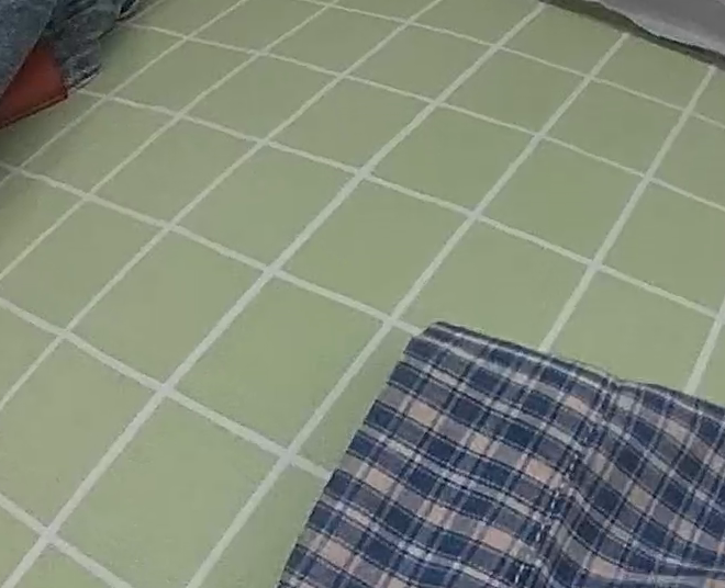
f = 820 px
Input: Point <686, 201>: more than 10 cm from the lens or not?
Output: Yes.
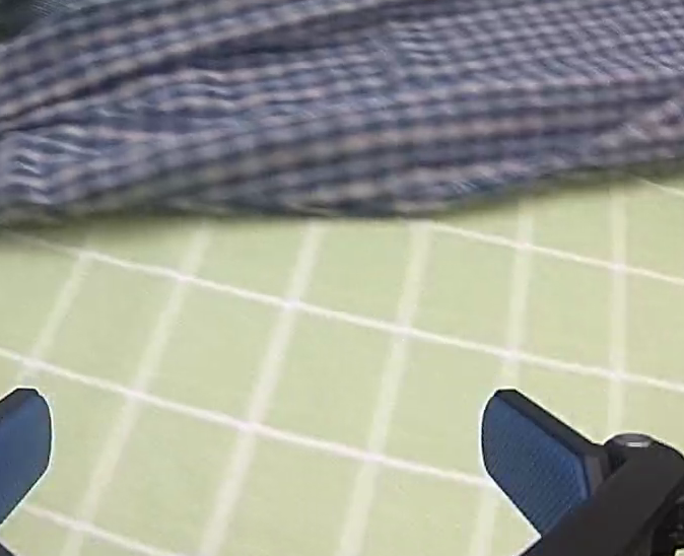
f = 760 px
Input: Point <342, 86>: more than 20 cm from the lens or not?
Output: Yes.
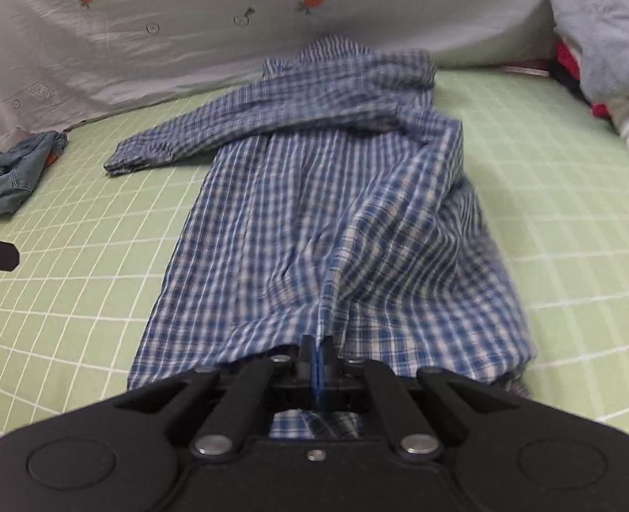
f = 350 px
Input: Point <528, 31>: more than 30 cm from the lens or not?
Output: Yes.
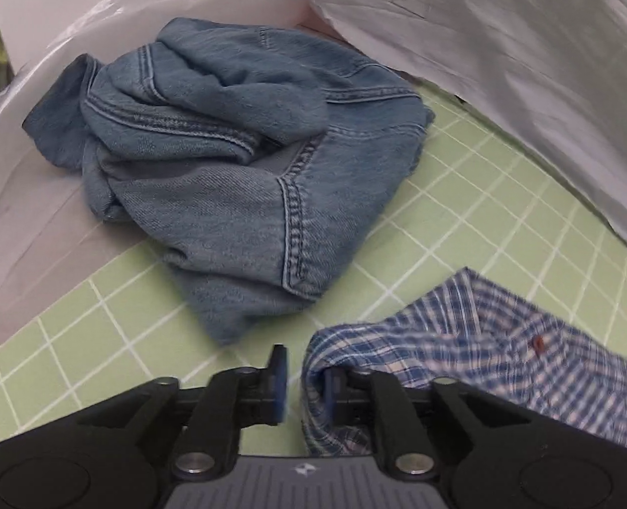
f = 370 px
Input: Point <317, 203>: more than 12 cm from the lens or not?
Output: Yes.
